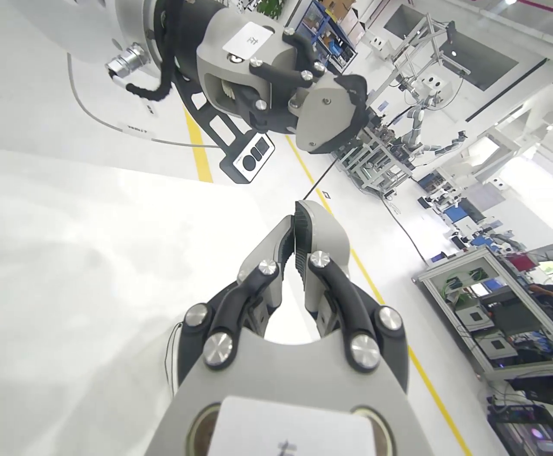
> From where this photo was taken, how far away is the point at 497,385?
214 centimeters
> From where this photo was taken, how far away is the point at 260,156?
24 centimeters
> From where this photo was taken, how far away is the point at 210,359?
5 centimeters
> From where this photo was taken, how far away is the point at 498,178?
475 centimeters
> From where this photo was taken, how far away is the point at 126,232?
33 centimeters
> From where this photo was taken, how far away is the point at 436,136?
480 centimeters
